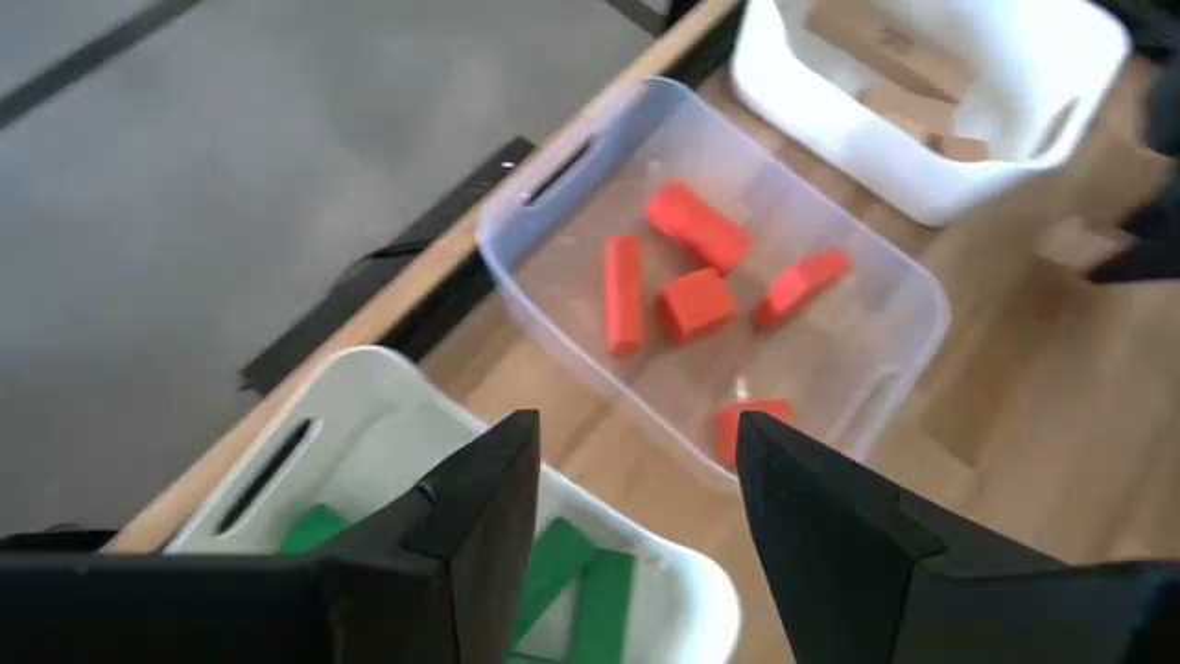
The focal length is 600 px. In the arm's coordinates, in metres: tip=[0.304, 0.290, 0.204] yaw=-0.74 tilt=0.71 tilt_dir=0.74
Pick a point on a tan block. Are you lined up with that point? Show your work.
Tan block: pixel (861, 30)
Going straight down, the gripper lands at: (587, 516)
Offset right in the picture: about 0.198 m
Offset up in the picture: about 0.334 m
Picture right, in the arm's axes = (cos(yaw), sin(yaw)) = (cos(-0.74), sin(-0.74)) = (0.738, -0.674)
Picture up, in the arm's axes = (-sin(yaw), cos(yaw)) = (0.674, 0.738)
Move = offset right * picture right + offset up * picture up = 0.198 * (0.738, -0.674) + 0.334 * (0.674, 0.738) = (0.371, 0.113) m
Goal = tip + move = (0.304, 0.290) + (0.371, 0.113) = (0.675, 0.403) m
Distance to move = sqrt(0.371^2 + 0.113^2) = 0.388 m
Lined up (within 0.02 m)? 0.388 >= 0.02, so no
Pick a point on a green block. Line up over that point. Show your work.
Green block: pixel (609, 574)
Going straight down, the gripper lands at: (587, 516)
Offset right in the picture: about 0.011 m
Offset up in the picture: about -0.027 m
Picture right, in the arm's axes = (cos(yaw), sin(yaw)) = (cos(-0.74), sin(-0.74)) = (0.738, -0.674)
Picture up, in the arm's axes = (-sin(yaw), cos(yaw)) = (0.674, 0.738)
Move = offset right * picture right + offset up * picture up = 0.011 * (0.738, -0.674) + (-0.027) * (0.674, 0.738) = (-0.010, -0.027) m
Goal = tip + move = (0.304, 0.290) + (-0.010, -0.027) = (0.294, 0.263) m
Distance to move = sqrt((-0.010)^2 + (-0.027)^2) = 0.029 m
Lined up before the move (within 0.02 m)? 0.029 >= 0.02, so no
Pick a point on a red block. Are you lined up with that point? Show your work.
Red block: pixel (694, 305)
Going straight down, the gripper lands at: (587, 516)
Offset right in the picture: about 0.057 m
Offset up in the picture: about 0.109 m
Picture right, in the arm's axes = (cos(yaw), sin(yaw)) = (cos(-0.74), sin(-0.74)) = (0.738, -0.674)
Picture up, in the arm's axes = (-sin(yaw), cos(yaw)) = (0.674, 0.738)
Move = offset right * picture right + offset up * picture up = 0.057 * (0.738, -0.674) + 0.109 * (0.674, 0.738) = (0.116, 0.042) m
Goal = tip + move = (0.304, 0.290) + (0.116, 0.042) = (0.420, 0.332) m
Distance to move = sqrt(0.116^2 + 0.042^2) = 0.123 m
Lined up (within 0.02 m)? 0.123 >= 0.02, so no
